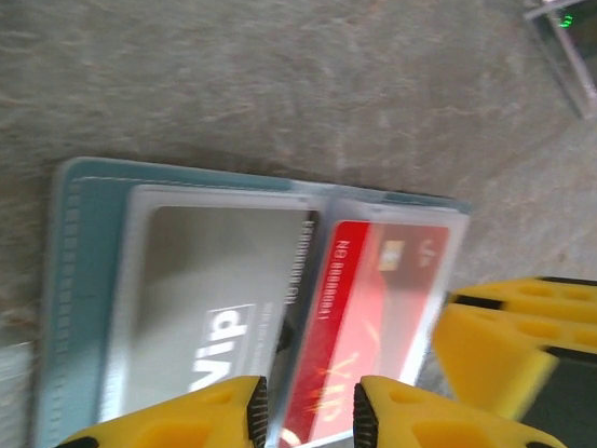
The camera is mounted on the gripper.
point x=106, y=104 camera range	89 mm.
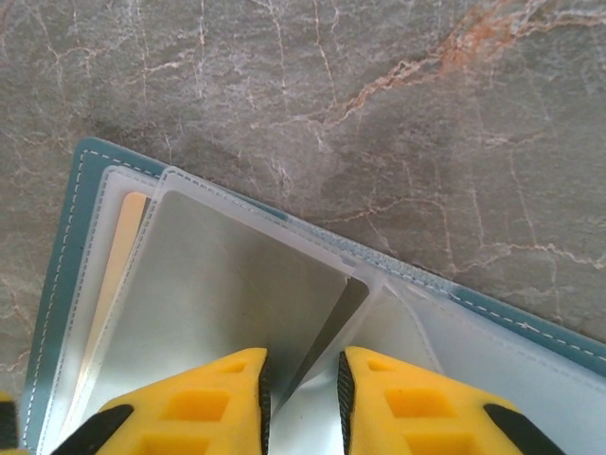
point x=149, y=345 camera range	99 mm.
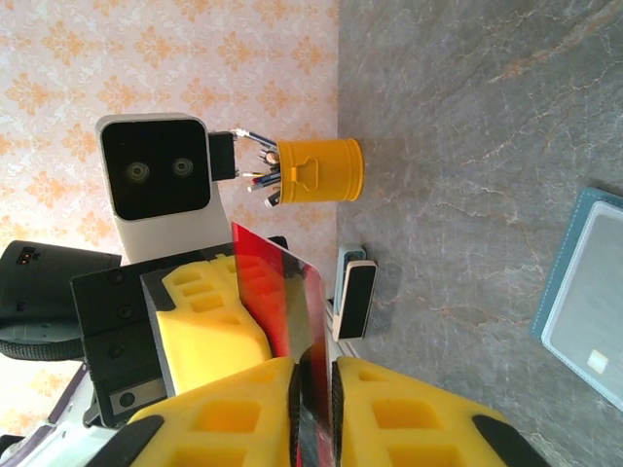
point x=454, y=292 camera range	341 mm.
